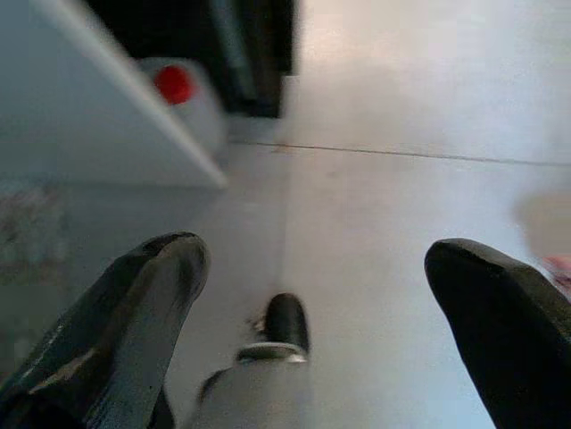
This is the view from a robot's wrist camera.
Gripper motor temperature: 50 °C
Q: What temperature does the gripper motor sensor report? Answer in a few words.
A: 50 °C
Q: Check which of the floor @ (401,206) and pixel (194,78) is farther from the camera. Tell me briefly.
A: Farther: the floor @ (401,206)
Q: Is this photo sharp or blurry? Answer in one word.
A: Blurry
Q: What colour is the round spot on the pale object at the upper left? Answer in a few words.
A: Bright red
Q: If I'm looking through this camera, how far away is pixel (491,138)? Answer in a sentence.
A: It's about 64.1 cm away.
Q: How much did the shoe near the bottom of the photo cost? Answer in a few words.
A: Can't tell from the photo
